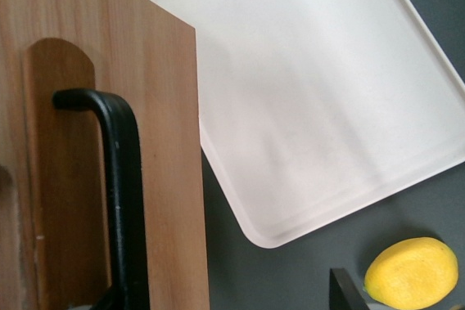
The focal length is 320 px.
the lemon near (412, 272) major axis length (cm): 8.2
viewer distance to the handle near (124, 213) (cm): 11.7
